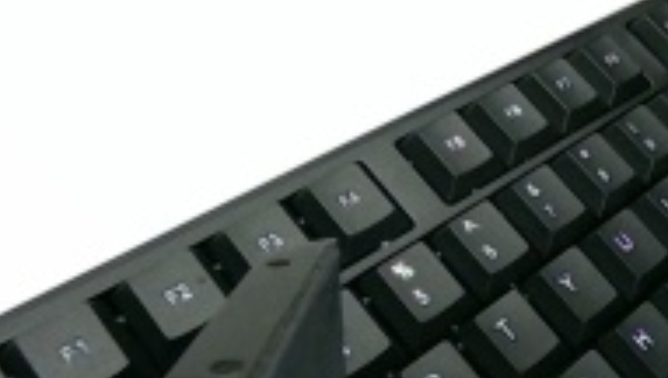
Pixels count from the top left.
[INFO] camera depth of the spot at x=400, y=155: 16.7 cm
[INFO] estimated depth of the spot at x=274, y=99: 19.8 cm
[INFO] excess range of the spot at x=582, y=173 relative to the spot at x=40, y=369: 4.0 cm
